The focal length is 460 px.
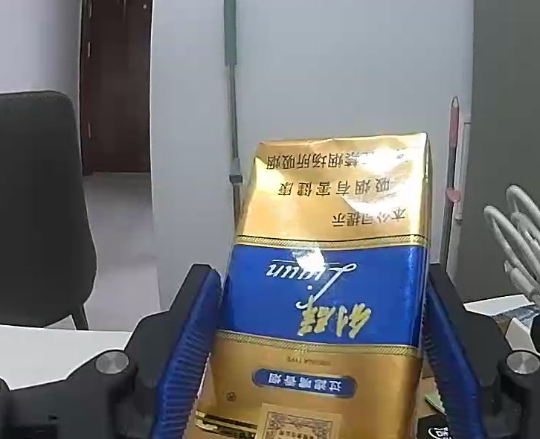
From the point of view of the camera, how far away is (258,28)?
46.93 inches

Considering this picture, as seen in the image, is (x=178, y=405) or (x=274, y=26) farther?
(x=274, y=26)

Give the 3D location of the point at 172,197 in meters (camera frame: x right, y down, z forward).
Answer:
(-0.287, -0.060, 1.324)

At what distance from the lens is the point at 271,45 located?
120.8 cm

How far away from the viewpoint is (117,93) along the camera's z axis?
3.703 m

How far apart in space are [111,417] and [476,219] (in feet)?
4.469

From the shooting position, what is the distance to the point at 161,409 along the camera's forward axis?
0.258 feet

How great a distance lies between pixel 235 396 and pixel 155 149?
48.60 inches

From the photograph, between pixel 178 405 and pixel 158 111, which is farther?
pixel 158 111

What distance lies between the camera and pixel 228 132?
1274 mm

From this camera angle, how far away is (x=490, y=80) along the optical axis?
112.5 centimetres

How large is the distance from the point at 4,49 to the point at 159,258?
202.0cm

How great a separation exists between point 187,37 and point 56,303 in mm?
783

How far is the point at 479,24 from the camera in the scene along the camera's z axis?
1.154 meters

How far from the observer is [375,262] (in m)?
0.112

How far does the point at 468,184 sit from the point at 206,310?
136.9cm

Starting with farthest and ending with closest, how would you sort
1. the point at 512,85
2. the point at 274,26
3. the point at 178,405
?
the point at 274,26 > the point at 512,85 > the point at 178,405

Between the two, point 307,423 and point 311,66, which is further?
point 311,66

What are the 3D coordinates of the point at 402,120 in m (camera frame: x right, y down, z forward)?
(0.388, -0.286, 1.285)

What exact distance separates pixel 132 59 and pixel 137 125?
0.570 m

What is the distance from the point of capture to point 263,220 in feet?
0.421

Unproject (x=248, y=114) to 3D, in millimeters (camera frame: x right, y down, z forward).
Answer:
(-62, -291, 1262)

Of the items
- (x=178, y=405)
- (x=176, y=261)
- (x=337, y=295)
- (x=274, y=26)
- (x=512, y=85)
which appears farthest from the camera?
(x=176, y=261)
